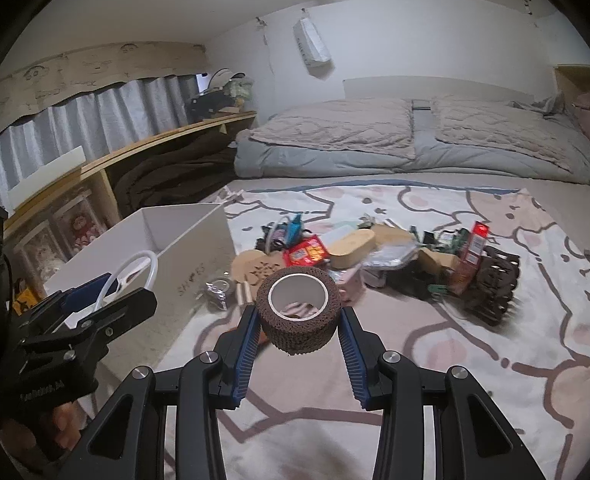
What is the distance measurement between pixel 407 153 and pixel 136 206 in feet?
3.053

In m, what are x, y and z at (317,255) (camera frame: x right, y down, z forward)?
(0.033, 0.022, 0.352)

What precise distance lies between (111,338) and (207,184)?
0.870 metres

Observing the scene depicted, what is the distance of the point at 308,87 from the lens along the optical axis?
3.733 feet

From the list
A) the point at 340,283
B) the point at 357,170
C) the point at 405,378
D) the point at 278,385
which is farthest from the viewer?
the point at 357,170

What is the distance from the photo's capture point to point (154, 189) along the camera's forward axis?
2.174 feet

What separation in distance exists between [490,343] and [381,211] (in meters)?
0.371

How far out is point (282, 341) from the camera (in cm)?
10.5

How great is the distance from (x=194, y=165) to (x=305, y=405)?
0.847m

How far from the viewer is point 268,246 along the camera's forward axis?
376mm

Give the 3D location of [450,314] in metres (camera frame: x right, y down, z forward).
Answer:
(0.186, 0.087, 0.230)

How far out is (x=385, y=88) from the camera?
0.988 m

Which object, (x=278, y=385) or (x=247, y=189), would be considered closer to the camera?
(x=278, y=385)

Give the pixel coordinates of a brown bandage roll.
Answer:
[299,311]

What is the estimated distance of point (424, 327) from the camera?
22.7cm

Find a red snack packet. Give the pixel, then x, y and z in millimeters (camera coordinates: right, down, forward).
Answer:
(306, 250), at (18, 17, 368)

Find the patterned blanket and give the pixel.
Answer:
(527, 333)

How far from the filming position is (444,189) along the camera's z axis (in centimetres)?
50.0

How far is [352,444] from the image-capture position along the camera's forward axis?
13.5 centimetres

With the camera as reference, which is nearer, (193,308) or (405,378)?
(405,378)
